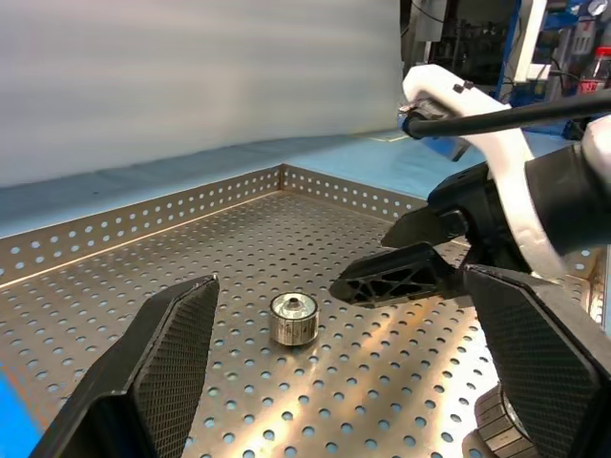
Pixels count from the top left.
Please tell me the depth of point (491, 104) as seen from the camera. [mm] 161mm
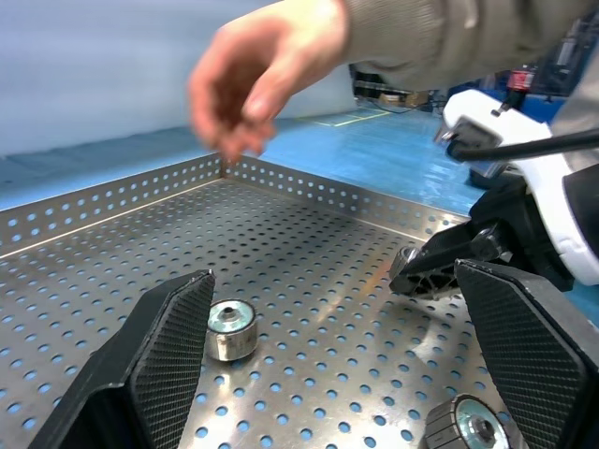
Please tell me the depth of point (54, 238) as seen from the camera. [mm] 331mm
